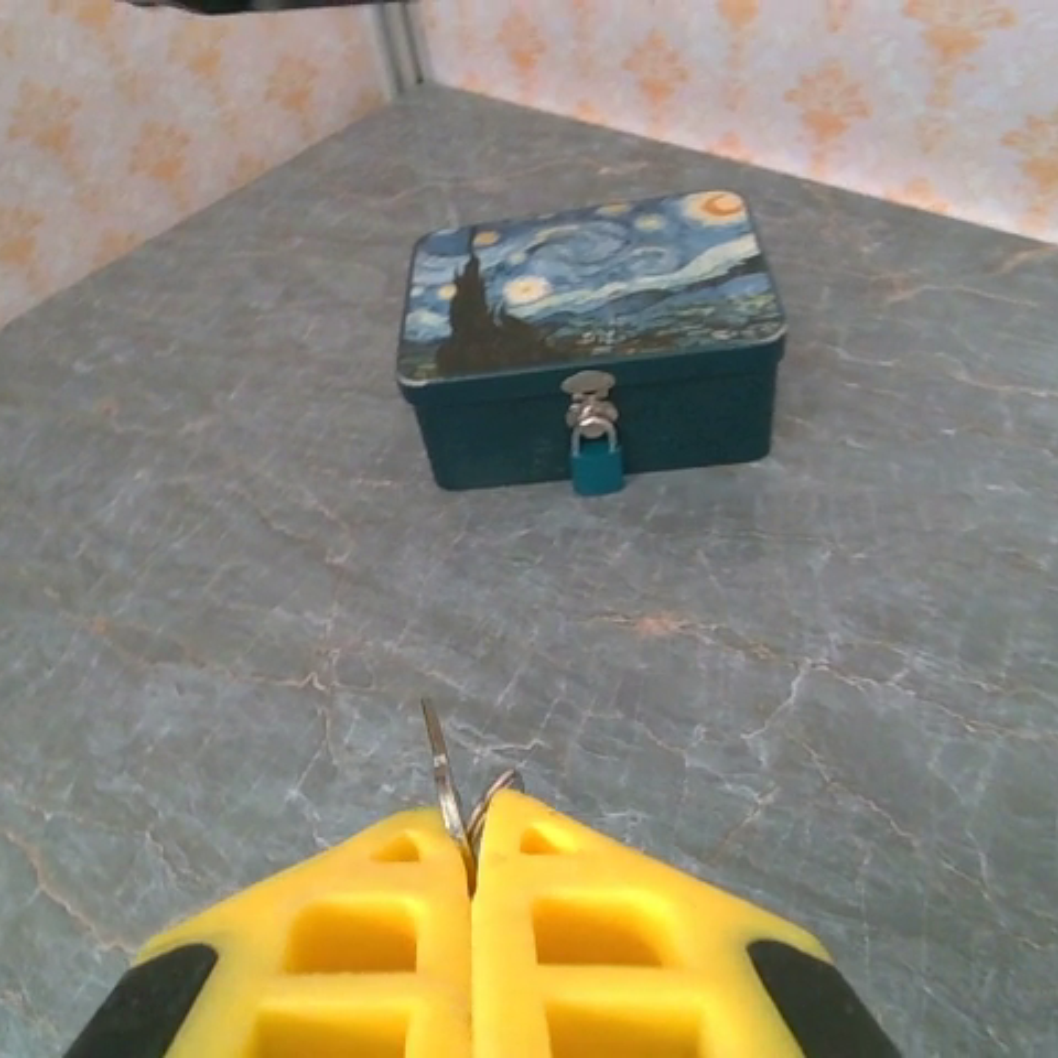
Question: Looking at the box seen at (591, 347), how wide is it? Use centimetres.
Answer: 16.9 cm

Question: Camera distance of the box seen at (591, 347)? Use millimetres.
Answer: 379 mm

